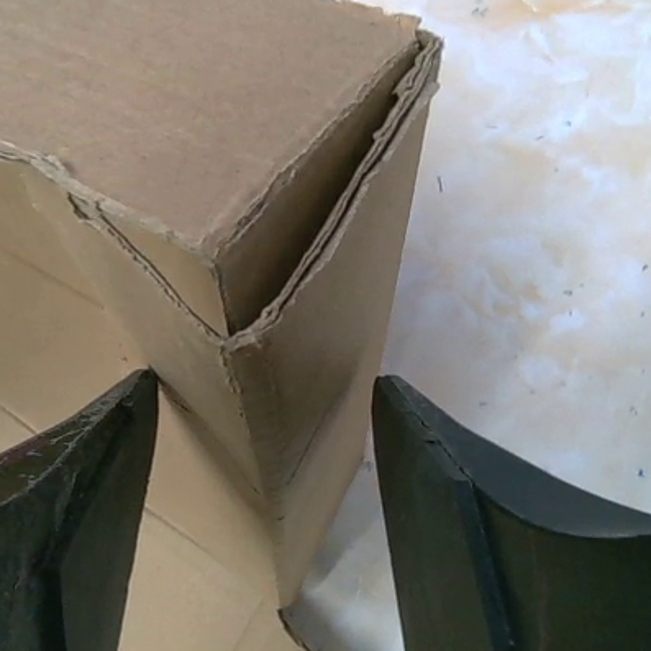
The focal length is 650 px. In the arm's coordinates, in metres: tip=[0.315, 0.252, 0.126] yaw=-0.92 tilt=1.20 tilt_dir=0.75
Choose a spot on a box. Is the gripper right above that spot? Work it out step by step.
Box: at (87, 159)
Where the gripper would land: (330, 445)
Error right in the picture ≈ -0.006 m
Error up in the picture ≈ 0.021 m
Picture right, in the arm's axes = (cos(yaw), sin(yaw)) = (cos(-0.92), sin(-0.92)) = (0.606, -0.796)
Picture up, in the arm's axes = (-sin(yaw), cos(yaw)) = (0.796, 0.606)
Move = error right × picture right + error up × picture up = -0.006 × (0.606, -0.796) + 0.021 × (0.796, 0.606) = (0.013, 0.018) m
Goal = tip + move = (0.315, 0.252) + (0.013, 0.018) = (0.328, 0.270) m
Length of the move = √(0.013² + 0.018²) = 0.022 m
Lined up (within 0.02 m)? 0.022 ≥ 0.02, so no
